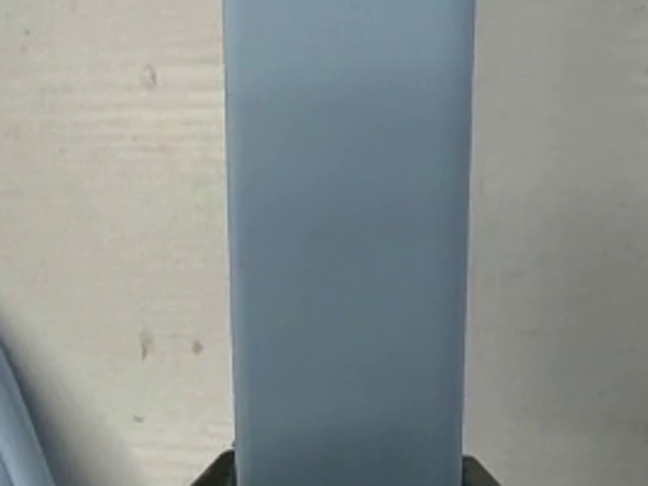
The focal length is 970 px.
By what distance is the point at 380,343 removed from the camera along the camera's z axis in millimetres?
105

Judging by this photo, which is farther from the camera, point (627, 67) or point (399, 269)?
point (627, 67)

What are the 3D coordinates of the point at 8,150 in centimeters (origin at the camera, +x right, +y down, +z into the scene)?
(-8.2, -2.4, 25.8)

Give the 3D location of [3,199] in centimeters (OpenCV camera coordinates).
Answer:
(-8.4, -1.1, 25.9)

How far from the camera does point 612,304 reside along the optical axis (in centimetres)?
19.5

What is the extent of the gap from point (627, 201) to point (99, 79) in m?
0.131

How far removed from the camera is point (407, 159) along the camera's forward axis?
0.336 feet

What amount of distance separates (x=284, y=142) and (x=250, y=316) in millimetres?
19

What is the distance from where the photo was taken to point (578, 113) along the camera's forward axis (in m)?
0.197

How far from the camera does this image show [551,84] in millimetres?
199

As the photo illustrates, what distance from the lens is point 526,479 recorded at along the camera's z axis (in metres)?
0.204

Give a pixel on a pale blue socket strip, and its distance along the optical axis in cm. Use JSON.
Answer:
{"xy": [348, 128], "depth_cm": 10.2}

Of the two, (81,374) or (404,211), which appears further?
(81,374)

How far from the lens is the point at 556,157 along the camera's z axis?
7.83 inches

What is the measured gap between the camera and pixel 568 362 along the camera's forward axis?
19.9cm

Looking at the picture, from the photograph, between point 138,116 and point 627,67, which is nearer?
point 627,67

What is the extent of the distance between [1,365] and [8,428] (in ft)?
0.058

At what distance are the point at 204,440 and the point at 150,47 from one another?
96 mm
